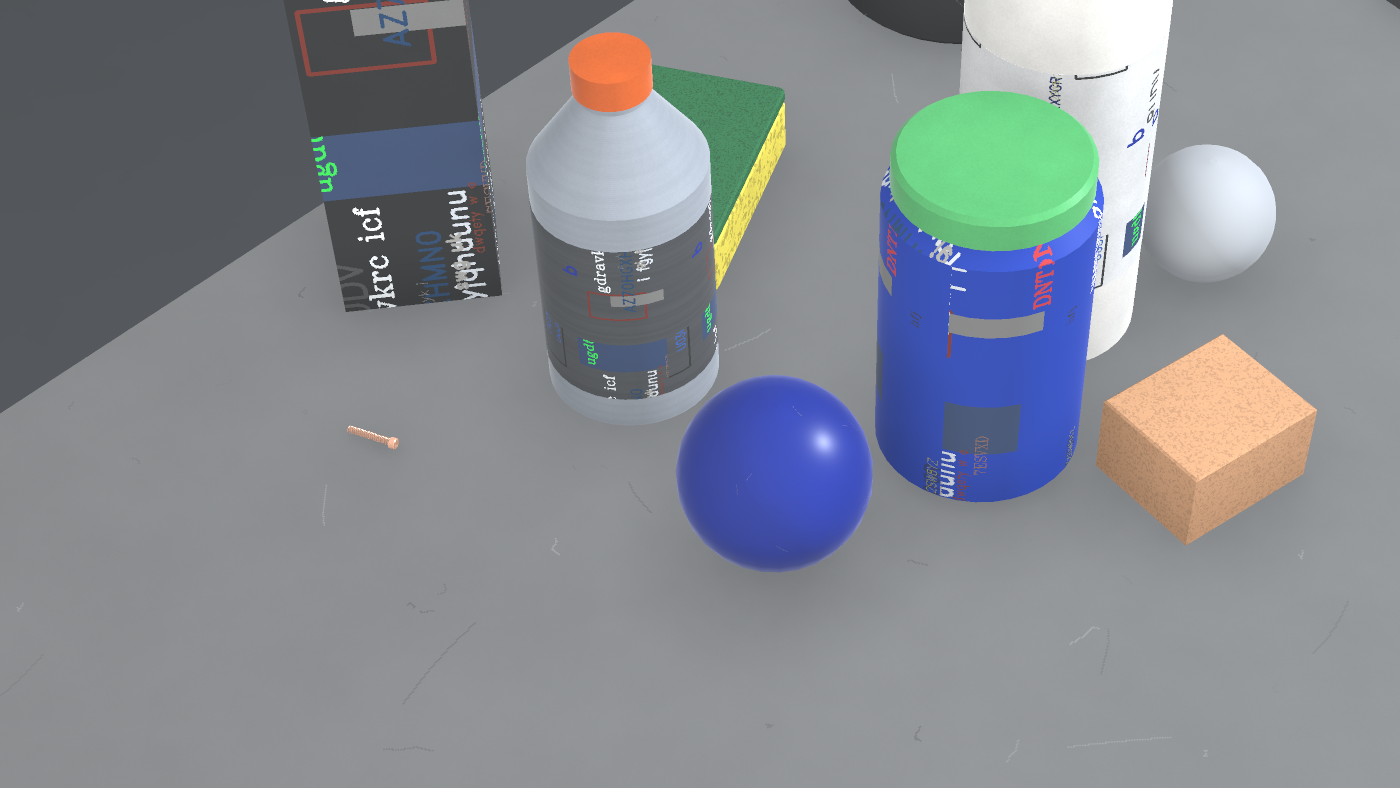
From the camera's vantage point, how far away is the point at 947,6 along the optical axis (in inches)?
43.11

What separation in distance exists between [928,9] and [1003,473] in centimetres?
28.8

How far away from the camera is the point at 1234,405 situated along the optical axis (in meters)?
0.897

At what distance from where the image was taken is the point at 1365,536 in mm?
899

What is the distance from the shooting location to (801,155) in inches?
41.86

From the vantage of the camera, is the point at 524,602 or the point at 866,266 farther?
the point at 866,266

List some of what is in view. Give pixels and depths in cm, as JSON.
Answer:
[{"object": "bolt", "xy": [374, 437], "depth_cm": 94.9}, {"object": "jar", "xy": [985, 294], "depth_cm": 83.1}]

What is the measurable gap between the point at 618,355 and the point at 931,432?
126mm

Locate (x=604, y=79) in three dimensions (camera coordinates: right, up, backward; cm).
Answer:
(-3.4, 11.3, -85.5)

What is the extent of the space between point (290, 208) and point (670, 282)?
4.300 feet

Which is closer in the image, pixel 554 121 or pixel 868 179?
pixel 554 121

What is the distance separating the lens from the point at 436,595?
89.5cm

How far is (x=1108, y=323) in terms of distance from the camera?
960 millimetres

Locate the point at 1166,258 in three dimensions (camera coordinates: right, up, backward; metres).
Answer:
(0.191, 0.055, -0.974)

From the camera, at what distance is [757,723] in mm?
849

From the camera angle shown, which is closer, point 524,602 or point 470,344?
point 524,602

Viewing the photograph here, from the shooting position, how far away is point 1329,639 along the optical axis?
0.866 meters

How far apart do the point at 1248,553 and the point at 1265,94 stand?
27.5 centimetres
